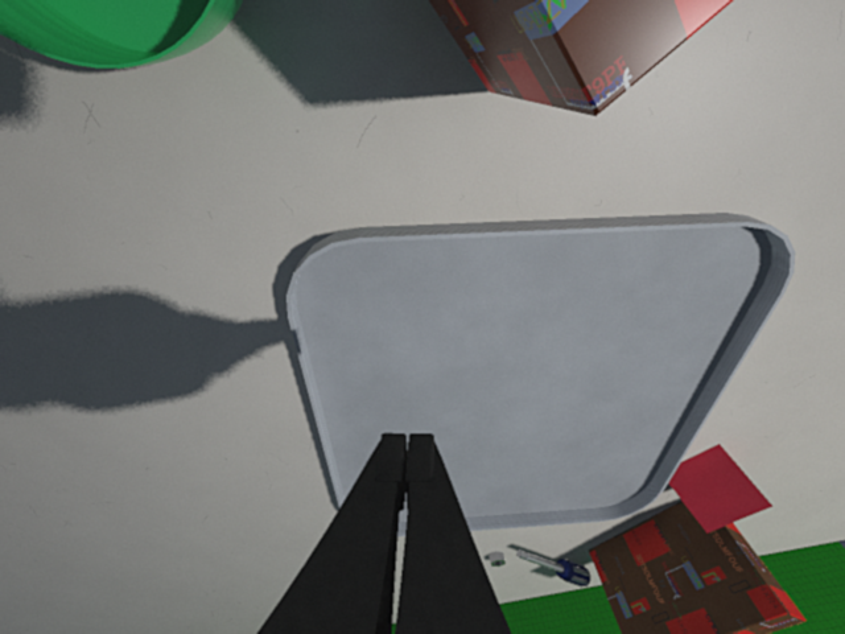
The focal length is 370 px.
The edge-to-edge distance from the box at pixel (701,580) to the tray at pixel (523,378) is 54 millimeters.
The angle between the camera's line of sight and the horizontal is 56 deg.
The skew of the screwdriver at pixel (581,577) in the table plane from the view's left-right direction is 38 deg.
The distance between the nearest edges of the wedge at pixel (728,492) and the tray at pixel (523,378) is 5 millimeters.
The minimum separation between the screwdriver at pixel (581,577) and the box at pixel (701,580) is 21 millimeters.
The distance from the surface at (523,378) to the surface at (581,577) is 320 millimeters.
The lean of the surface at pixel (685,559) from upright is 0 deg.
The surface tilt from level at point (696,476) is 47 deg.
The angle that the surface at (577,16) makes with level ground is 0 deg.
